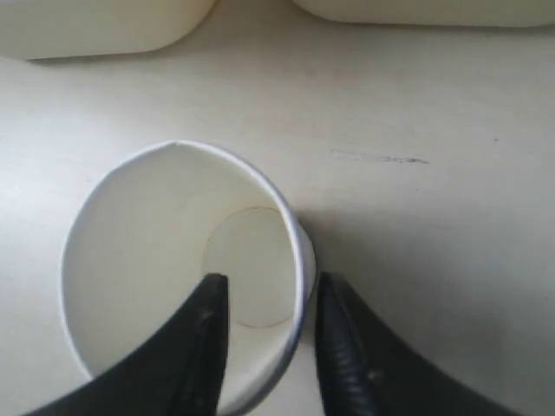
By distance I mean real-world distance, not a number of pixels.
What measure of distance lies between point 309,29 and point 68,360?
0.20 metres

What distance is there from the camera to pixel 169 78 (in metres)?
0.22

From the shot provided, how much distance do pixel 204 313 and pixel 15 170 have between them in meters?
0.19

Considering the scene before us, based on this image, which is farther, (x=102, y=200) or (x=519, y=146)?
(x=519, y=146)

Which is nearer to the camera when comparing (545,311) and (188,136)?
(545,311)

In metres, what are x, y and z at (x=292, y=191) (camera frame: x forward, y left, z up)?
(0.195, -0.008, -0.001)

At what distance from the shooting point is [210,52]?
21.5 centimetres

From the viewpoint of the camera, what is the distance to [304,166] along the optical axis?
0.641 ft

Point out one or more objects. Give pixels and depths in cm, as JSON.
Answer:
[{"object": "paper cup", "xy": [156, 260], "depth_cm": 16.3}]

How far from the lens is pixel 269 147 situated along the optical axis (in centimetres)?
20.1

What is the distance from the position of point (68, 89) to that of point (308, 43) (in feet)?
0.43

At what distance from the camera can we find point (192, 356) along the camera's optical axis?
76 millimetres

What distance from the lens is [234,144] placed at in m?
0.20

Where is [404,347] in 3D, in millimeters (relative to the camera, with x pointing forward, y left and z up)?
(81, -24, -30)

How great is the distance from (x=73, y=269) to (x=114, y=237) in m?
0.02

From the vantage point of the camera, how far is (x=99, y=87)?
229 mm

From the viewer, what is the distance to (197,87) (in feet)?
0.70

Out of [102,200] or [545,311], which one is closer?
[102,200]
